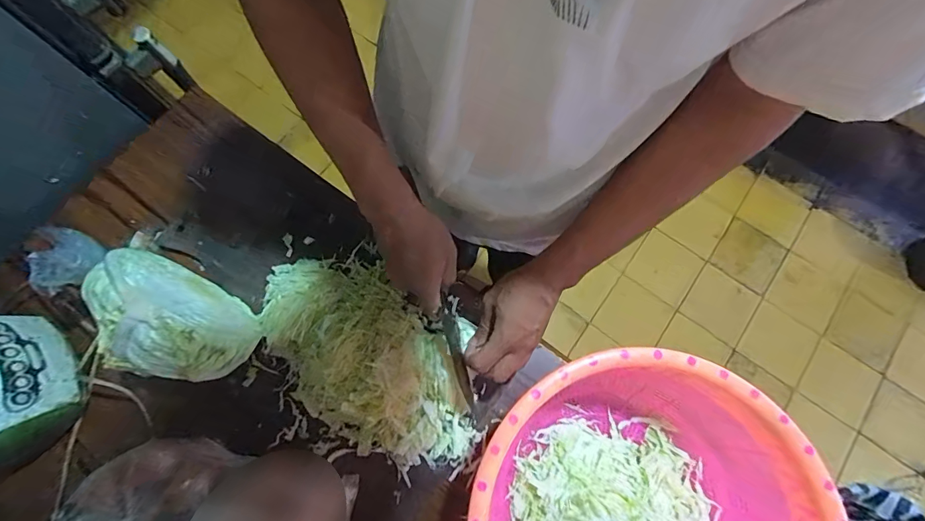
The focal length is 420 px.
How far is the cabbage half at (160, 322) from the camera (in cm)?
47.3
